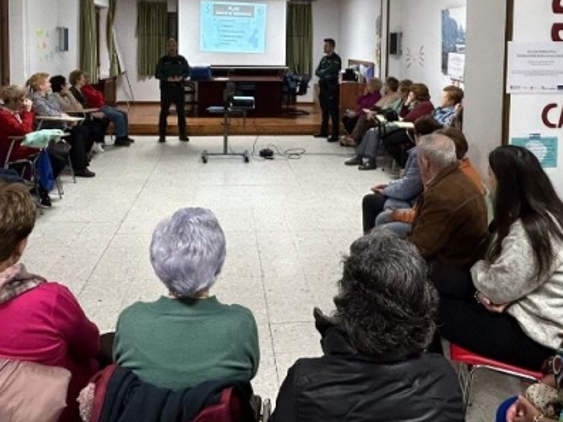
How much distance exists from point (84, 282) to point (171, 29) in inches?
565

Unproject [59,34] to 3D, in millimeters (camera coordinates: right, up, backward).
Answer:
(-3250, 2578, -11447)

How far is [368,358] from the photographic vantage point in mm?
1638

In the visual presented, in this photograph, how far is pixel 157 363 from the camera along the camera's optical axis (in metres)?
1.80

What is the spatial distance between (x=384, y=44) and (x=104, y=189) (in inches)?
272

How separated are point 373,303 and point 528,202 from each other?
4.30 feet

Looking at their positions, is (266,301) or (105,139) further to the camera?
(105,139)

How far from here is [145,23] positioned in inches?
706

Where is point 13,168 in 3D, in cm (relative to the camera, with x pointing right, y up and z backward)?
(-243, 39, -702)

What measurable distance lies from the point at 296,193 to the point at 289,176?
1.11 m

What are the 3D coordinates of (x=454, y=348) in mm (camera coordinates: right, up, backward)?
(595, -479, -2784)

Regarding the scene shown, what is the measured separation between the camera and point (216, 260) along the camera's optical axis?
2011 millimetres

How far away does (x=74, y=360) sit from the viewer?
2.09 metres

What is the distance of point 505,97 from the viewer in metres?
3.92

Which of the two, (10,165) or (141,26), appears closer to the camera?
(10,165)

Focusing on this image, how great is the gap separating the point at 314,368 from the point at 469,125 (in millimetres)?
3069

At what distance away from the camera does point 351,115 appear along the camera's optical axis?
11602 mm

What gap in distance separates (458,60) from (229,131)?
16.0ft

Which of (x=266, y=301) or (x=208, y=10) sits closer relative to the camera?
(x=266, y=301)

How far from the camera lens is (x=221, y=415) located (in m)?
1.66

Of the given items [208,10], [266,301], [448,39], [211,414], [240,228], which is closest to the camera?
[211,414]

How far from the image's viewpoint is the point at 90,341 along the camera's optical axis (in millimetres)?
2068

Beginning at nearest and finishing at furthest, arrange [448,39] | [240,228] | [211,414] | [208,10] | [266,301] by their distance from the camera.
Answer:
[211,414] → [266,301] → [240,228] → [448,39] → [208,10]
